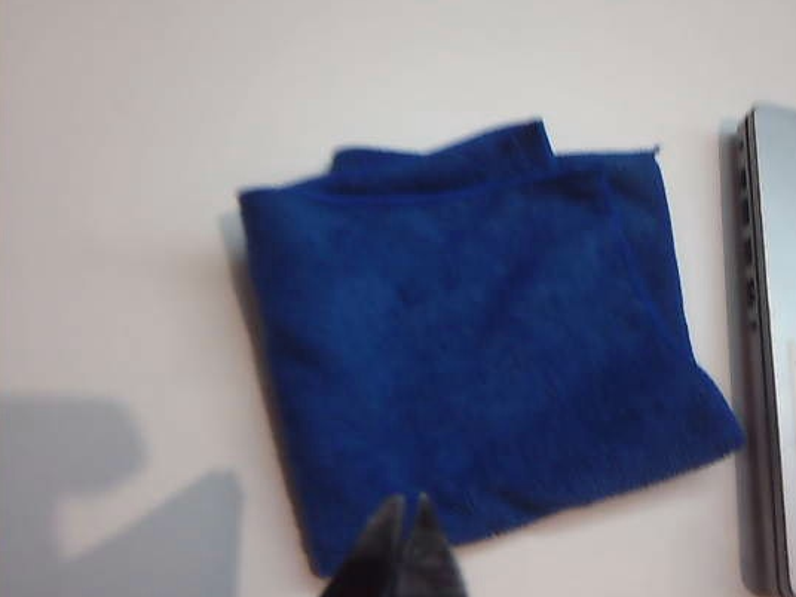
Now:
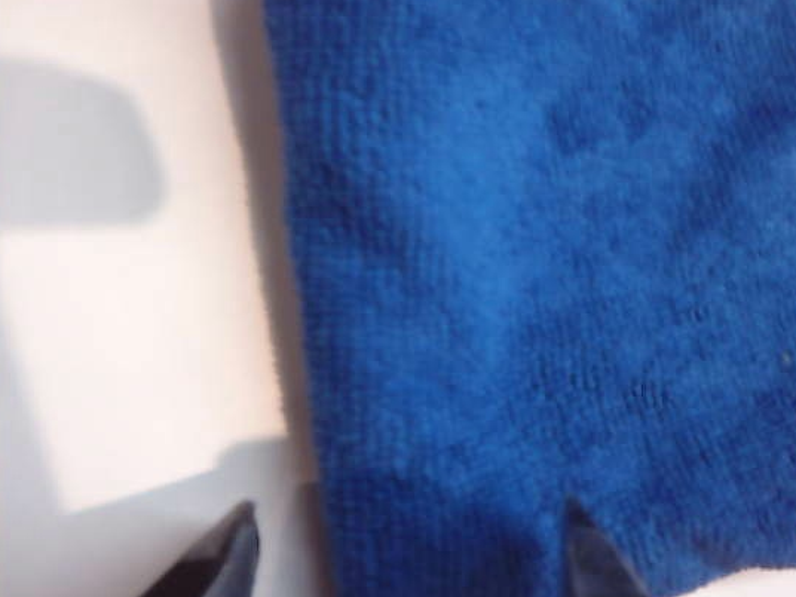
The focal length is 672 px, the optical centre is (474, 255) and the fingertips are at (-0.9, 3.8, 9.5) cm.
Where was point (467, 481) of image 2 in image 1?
[366, 469]
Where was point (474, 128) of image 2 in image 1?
[352, 302]
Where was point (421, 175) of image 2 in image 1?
[323, 327]
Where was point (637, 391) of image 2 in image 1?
[463, 419]
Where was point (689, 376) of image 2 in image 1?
[494, 408]
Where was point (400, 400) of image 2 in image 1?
[326, 431]
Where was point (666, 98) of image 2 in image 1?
[465, 271]
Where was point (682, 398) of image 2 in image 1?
[490, 420]
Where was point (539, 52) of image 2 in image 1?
[388, 262]
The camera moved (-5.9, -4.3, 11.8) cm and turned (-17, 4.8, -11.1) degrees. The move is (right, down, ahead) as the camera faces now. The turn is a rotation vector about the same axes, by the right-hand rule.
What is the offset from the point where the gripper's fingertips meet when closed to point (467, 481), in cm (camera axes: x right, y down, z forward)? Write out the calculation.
Same point in image 1: (366, 469)
Lens distortion: small
Corrected for the turn = (366, 469) rotated by (17, -4.8, 11.1) degrees = (294, 237)
Parallax in y = 237 − 481 = -244 px
Pixels from centre = 237 − 255 = -18 px
Depth = (focal length × move down − pixels from centre × move ahead) / parallax = (672 × (-4.3) − (-18) × 11.8) / (-244) = (-2889.6 − (-212.4)) / (-244) = -2677.2 / (-244) = 11.0 cm
Right of the camera = (x − centre x) × depth / focal length = (467 − 474) × 11.0 / 672 = -0.1 cm
Down from the camera = (y − centre y) × depth / focal length = (481 − 255) × 11.0 / 672 = 3.7 cm
Offset = (right, down, depth) − fingertips = (-0.1, 3.7, 11.0) − (-0.9, 3.8, 9.5) = (0.8, -0.1, 1.5) cm
Between the fingers? maybe
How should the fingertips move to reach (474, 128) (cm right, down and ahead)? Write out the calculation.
Same point in image 1: (352, 302)
Lens distortion: small
Corrected for the turn = (352, 302) rotated by (17, -4.8, 11.1) degrees = (301, 68)
Parallax in x = 301 − 474 = -173 px
Pixels from centre = 301 − 474 = -173 px
Depth = (focal length × move right − pixels from centre × move ahead) / parallax = (672 × (-5.9) − (-173) × 11.8) / (-173) = (-3964.8 − (-2041.4)) / (-173) = -1923.4 / (-173) = 11.1 cm
Right of the camera = (x − centre x) × depth / focal length = (474 − 474) × 11.1 / 672 = 0.0 cm
Down from the camera = (y − centre y) × depth / focal length = (128 − 255) × 11.1 / 672 = -2.1 cm
Offset = (right, down, depth) − fingertips = (0.0, -2.1, 11.1) − (-0.9, 3.8, 9.5) = (0.9, -5.9, 1.6) cm
Between the fingers? no
